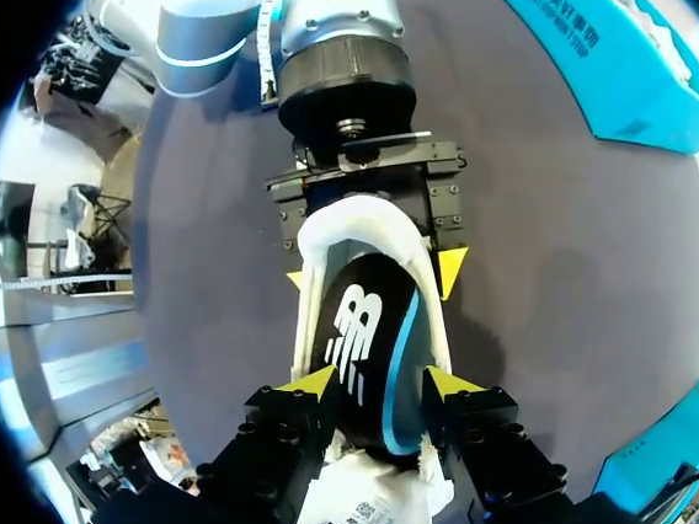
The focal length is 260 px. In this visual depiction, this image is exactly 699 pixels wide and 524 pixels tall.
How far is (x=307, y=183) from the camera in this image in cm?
17.2

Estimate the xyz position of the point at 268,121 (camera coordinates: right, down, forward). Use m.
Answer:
(-0.093, -0.154, 0.246)

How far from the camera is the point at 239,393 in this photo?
0.807 ft

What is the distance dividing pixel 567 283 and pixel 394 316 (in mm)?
180

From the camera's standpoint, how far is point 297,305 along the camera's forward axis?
0.751 ft

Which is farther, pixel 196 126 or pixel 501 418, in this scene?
pixel 196 126

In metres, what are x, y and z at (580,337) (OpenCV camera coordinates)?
(0.213, 0.070, 0.162)

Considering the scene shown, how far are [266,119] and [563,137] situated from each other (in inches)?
12.34

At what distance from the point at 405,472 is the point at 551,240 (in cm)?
21.9

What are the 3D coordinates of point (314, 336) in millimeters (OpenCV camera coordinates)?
(-20, 41, 138)

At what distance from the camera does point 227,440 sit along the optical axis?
10.01 inches

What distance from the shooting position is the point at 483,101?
19.1 cm

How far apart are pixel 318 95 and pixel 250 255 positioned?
0.185 m

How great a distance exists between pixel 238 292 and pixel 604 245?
1.218ft

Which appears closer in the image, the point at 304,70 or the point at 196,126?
the point at 304,70

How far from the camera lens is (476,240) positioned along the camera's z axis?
0.193 meters

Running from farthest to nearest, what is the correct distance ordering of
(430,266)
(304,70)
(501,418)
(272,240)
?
(272,240) → (430,266) → (304,70) → (501,418)

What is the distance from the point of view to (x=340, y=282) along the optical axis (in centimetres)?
13.9

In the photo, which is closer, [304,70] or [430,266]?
[304,70]

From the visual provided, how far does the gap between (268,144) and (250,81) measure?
12.1 centimetres

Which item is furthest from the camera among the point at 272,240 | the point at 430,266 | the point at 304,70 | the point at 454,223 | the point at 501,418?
the point at 272,240

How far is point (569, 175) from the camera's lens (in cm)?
16.9

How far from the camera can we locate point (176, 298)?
272 millimetres
